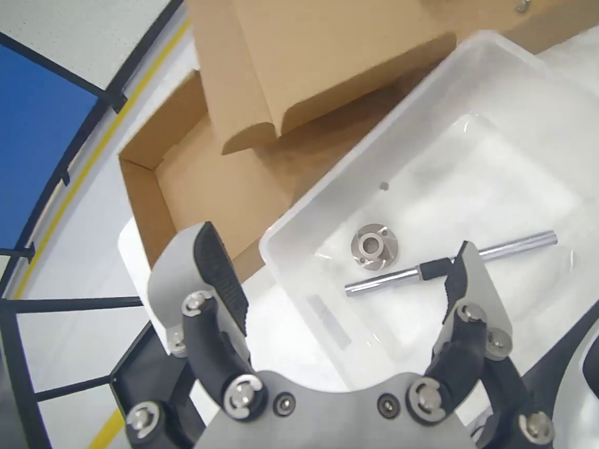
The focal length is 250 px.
For the flange at (375, 250), the width is 5.6 cm.
Measured from the camera, the rod at (387, 280) is 29.0 cm away.
The camera is separated from the flange at (375, 250) by 29.4 cm.
